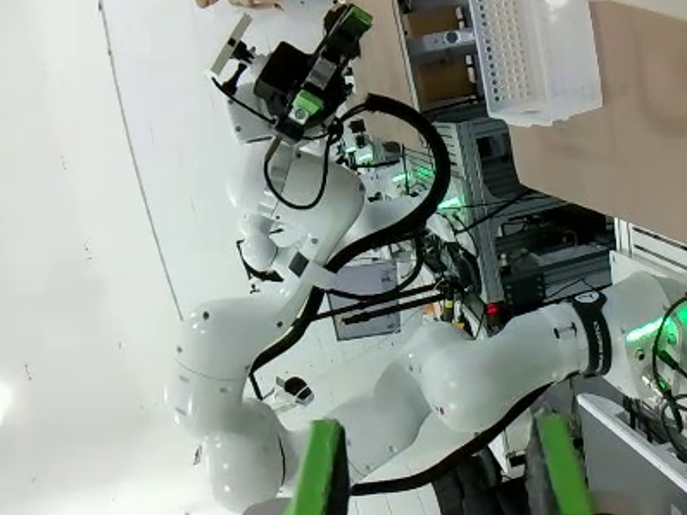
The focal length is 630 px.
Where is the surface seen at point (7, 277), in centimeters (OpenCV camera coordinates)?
(-256.8, 12.3, 432.0)

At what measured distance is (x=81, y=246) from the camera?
173.05 inches

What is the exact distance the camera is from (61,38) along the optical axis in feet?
13.362

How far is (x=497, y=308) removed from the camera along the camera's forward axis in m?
1.931

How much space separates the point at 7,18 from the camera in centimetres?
395.2

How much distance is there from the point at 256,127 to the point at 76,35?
13.575 ft

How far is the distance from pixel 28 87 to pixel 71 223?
106.5cm

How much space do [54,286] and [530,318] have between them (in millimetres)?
4322

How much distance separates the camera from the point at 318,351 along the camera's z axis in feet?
14.517

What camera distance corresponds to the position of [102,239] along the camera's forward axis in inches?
174.21

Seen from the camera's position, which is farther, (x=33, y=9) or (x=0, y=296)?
(x=0, y=296)

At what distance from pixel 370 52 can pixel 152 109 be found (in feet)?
8.740

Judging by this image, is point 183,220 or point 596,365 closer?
point 596,365

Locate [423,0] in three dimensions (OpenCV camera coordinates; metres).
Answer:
(0.462, -1.575, 3.606)

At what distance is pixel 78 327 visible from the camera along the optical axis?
14.785 feet

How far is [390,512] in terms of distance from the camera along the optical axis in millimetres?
3274

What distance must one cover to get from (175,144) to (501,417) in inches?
158.71

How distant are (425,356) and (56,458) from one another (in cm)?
458.7

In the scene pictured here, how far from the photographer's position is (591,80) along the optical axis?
654 mm

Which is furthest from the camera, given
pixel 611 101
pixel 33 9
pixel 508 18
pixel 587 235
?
pixel 33 9

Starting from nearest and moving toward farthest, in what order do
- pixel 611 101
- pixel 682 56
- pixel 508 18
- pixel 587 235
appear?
1. pixel 682 56
2. pixel 611 101
3. pixel 508 18
4. pixel 587 235

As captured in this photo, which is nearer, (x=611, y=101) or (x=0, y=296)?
(x=611, y=101)

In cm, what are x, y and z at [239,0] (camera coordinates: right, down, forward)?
(-76.7, -181.1, 416.6)
